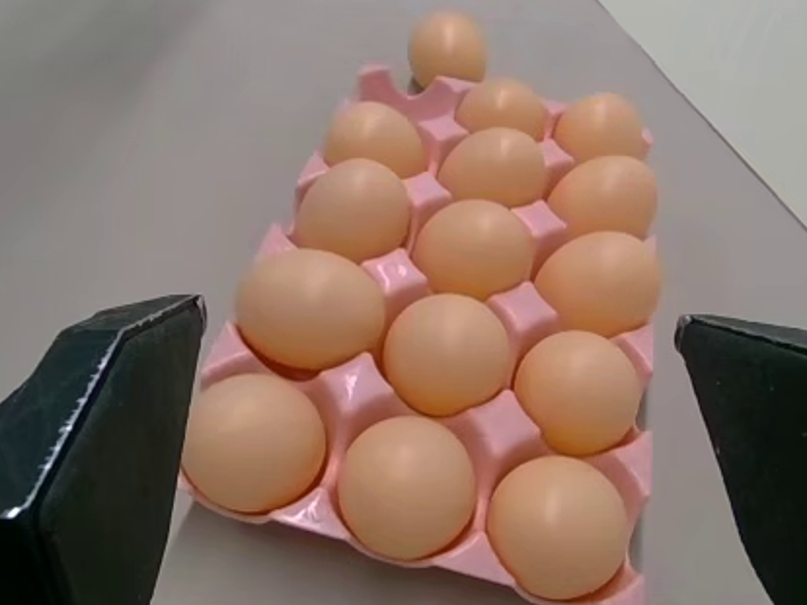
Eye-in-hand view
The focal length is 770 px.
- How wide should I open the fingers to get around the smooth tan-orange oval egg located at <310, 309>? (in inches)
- 1.9 in
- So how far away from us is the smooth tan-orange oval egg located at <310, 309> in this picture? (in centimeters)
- 23.7 cm
